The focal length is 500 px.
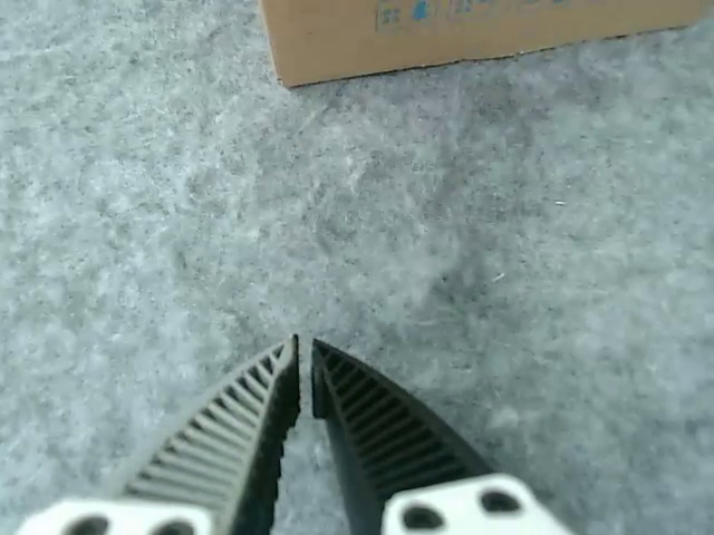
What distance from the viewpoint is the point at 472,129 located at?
154mm

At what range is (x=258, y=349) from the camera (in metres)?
0.15

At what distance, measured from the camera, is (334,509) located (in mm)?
139

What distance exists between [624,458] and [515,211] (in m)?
0.07

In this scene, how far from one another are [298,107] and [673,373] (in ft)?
0.44

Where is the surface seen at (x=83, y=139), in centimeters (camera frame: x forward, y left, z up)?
(16.6, 8.9, 4.3)

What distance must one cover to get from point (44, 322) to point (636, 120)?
0.19 meters

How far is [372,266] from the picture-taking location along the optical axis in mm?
150

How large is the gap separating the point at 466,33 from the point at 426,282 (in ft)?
0.25

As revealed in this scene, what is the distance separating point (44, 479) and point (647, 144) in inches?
7.98

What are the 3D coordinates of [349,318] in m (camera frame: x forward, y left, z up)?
(0.148, 0.002, -0.013)

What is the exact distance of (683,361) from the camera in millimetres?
139

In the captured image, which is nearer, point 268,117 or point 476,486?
point 476,486

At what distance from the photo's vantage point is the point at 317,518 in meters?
0.14

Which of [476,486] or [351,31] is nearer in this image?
[476,486]

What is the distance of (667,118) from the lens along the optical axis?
151 millimetres

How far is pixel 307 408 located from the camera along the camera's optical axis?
0.467ft

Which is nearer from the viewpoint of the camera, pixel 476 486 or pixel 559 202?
pixel 476 486

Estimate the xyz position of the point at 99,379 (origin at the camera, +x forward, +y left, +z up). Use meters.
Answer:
(0.151, 0.076, -0.032)

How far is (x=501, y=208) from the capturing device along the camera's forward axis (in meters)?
0.15

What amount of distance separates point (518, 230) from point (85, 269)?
133mm
